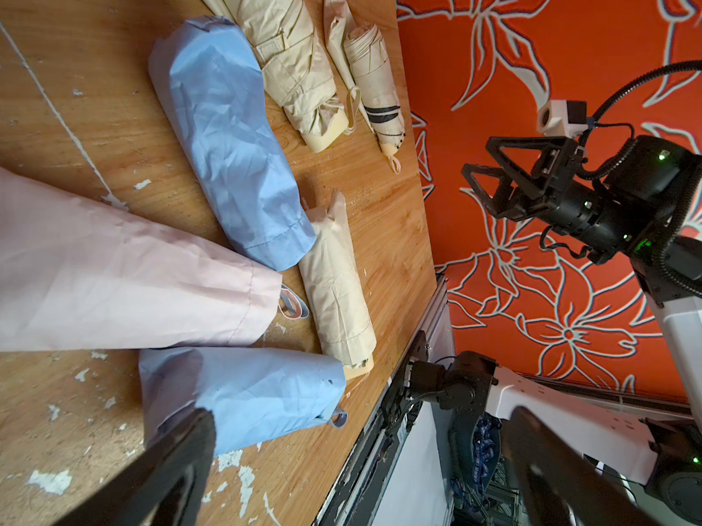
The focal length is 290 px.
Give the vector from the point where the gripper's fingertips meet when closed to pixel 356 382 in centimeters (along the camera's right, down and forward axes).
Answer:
(0.5, 10.5, 31.1)

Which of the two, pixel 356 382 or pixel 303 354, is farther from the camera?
pixel 356 382

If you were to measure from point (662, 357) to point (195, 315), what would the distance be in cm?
87.6

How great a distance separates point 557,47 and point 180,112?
0.631 m

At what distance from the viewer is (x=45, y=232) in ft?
0.411

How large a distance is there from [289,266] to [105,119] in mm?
141

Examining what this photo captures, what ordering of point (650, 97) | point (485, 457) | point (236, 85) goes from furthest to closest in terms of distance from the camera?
point (485, 457)
point (650, 97)
point (236, 85)

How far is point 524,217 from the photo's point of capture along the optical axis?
0.364 m

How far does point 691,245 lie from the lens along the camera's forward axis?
311mm

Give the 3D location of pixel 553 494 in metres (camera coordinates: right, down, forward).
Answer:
(0.052, 0.056, 0.076)

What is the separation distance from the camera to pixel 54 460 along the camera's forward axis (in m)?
0.162

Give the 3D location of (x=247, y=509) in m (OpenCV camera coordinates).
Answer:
(-0.088, 0.198, 0.263)

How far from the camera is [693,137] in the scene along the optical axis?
0.459m

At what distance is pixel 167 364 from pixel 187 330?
22 mm

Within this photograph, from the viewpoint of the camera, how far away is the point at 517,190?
36.7 cm

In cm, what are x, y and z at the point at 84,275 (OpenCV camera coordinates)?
(-11.7, 0.5, 13.4)

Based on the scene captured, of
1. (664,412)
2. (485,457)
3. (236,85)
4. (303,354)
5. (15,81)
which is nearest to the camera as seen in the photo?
(15,81)

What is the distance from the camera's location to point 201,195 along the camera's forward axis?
22.8cm

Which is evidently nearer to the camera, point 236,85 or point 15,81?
point 15,81

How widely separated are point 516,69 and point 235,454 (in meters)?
0.707

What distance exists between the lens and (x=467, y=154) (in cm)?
64.5

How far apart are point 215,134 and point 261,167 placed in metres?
0.034

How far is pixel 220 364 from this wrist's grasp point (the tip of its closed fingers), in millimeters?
126

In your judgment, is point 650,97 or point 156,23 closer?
point 156,23

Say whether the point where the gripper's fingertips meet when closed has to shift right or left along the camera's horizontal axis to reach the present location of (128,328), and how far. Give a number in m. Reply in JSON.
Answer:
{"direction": "left", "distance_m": 0.115}

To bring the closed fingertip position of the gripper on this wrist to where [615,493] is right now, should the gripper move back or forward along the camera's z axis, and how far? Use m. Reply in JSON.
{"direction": "back", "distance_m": 0.035}

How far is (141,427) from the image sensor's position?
195 millimetres
